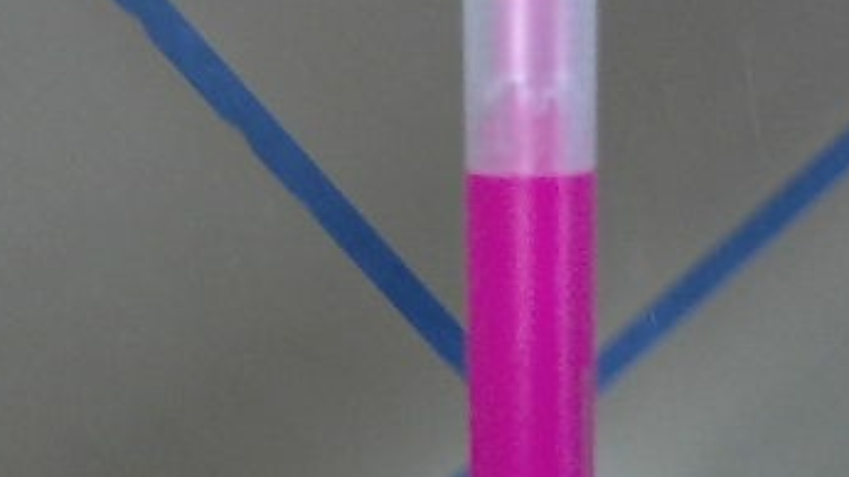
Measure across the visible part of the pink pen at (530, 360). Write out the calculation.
Physical size ≈ 1.6 cm
Edge pixels: (468, 360), (591, 360)
Size in the image = 591 - 468 = 123 px
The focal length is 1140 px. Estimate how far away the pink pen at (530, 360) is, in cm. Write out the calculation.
Distance = focal length * physical size / size in the image = 1140 * 1.6 / 123 = 14.8 cm
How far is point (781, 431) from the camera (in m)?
0.339
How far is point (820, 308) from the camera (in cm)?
33.1
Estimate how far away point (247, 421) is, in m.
0.312
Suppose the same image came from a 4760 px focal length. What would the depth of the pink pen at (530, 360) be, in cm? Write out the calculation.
Distance = focal length * physical size / size in the image = 4760 * 1.6 / 123 = 61.9 cm
